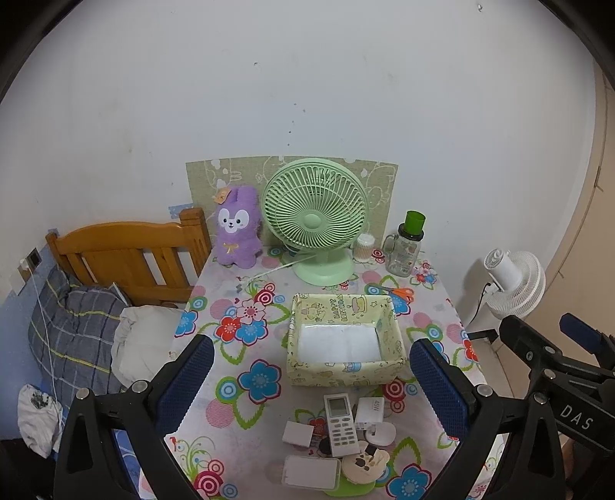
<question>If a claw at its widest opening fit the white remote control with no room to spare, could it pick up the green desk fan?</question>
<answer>no</answer>
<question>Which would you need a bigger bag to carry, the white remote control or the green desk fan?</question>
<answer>the green desk fan</answer>
